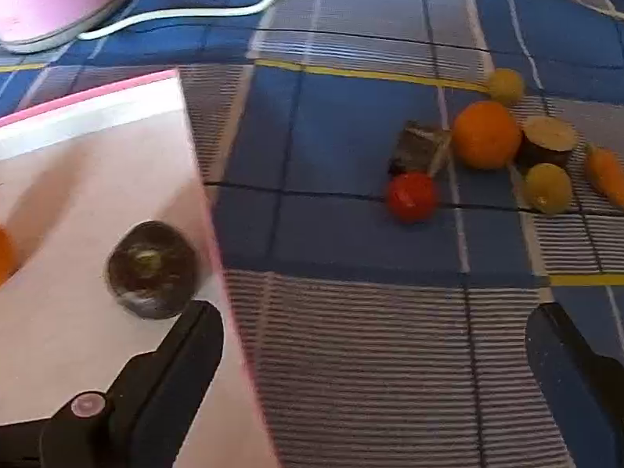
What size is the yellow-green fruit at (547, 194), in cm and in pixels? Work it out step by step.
Actual size ≈ 2.8 cm
Opposite edges: (547, 163), (547, 214)
Size in the image = 214 − 163 = 51 px
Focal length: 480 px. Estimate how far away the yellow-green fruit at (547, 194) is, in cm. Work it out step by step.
Depth = focal length × actual size ÷ size in the image = 480 × 2.8 ÷ 51 = 26.4 cm
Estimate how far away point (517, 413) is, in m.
0.180
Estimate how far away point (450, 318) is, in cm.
21.3
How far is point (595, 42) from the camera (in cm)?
37.4
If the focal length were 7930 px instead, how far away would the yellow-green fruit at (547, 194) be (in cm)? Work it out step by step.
Depth = focal length × actual size ÷ size in the image = 7930 × 2.8 ÷ 51 = 435.4 cm
